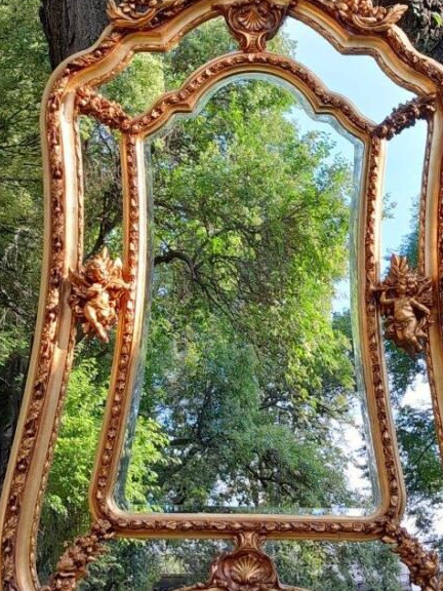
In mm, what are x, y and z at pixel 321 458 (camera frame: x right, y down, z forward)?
(332, 538, 2705)

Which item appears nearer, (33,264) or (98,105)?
(98,105)

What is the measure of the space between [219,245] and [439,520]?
119cm

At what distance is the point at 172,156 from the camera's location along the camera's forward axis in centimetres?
287

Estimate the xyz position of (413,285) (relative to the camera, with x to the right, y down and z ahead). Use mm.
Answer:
(631, -32, 2664)

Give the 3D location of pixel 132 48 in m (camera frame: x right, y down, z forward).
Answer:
(-0.31, -0.85, 2.82)

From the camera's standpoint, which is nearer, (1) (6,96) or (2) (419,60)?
(2) (419,60)

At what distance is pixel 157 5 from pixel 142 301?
3.33 ft

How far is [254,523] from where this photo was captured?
8.46 ft

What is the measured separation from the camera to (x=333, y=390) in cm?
274

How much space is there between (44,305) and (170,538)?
85 centimetres

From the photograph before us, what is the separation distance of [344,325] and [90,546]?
1.09 meters

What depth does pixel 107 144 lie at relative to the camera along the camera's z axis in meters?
2.87

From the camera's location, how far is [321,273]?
2.88m

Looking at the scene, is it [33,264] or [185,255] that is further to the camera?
[33,264]

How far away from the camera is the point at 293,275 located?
291 centimetres

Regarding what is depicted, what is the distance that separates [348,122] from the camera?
281 centimetres

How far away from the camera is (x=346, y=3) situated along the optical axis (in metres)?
2.79

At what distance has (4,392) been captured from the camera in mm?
5065

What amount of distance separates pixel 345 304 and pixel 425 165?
0.55m

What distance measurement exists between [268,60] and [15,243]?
482 centimetres
